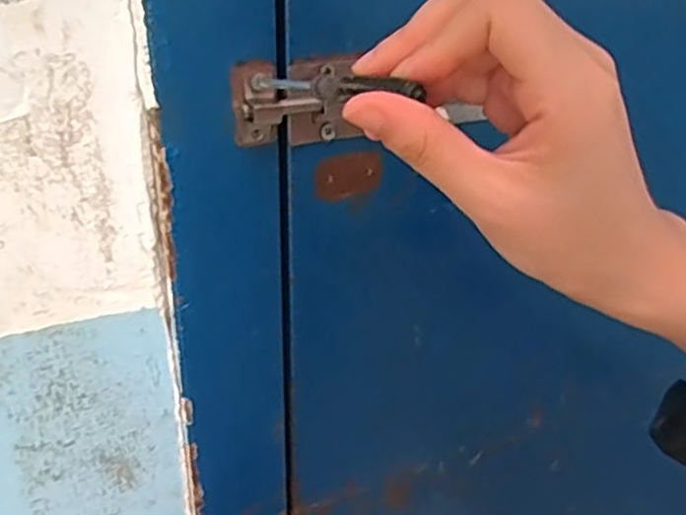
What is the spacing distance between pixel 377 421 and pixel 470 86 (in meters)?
0.240

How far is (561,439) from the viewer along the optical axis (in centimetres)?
52.6

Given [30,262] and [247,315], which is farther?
[247,315]

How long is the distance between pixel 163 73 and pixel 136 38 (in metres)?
0.016

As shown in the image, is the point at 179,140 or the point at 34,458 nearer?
the point at 179,140

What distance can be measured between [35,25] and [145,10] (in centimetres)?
4.1

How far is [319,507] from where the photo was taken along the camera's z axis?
1.432 feet

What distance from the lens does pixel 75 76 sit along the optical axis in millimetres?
275

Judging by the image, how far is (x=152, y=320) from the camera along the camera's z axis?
0.334 meters

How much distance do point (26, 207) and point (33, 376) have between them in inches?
3.25

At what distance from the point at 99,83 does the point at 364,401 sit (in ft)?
0.780

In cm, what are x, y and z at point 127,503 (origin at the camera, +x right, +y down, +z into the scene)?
(-11.6, 13.3, 37.8)

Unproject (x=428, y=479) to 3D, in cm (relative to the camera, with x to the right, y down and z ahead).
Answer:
(5.7, 15.0, 47.1)

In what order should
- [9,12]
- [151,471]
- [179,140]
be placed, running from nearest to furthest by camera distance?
1. [9,12]
2. [179,140]
3. [151,471]

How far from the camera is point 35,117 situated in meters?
0.276

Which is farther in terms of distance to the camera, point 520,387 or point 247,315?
point 520,387

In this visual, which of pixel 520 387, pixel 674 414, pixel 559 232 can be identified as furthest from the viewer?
pixel 520 387

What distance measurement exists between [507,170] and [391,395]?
23.7 centimetres

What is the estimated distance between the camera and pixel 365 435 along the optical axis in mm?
431

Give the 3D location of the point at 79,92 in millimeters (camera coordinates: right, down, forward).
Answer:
(-105, -66, 278)

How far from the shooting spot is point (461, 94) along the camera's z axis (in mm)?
262

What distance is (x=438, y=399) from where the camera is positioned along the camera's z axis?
44.8cm

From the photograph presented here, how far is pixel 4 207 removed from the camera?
0.935 ft
